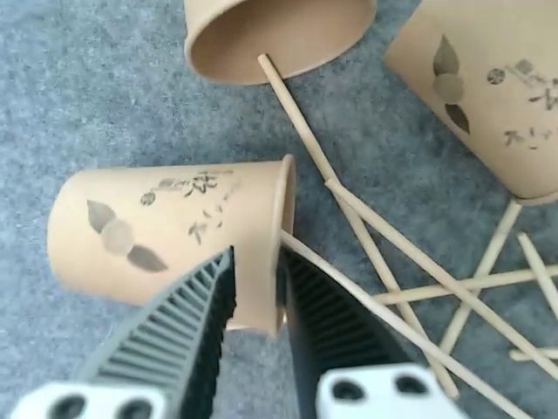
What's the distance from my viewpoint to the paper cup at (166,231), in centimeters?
14.3
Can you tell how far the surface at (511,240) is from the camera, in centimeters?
19.4
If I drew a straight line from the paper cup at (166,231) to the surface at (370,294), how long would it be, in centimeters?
10.6
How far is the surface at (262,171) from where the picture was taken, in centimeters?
14.5
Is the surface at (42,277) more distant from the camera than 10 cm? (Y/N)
Y
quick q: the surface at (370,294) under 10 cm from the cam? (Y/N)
N
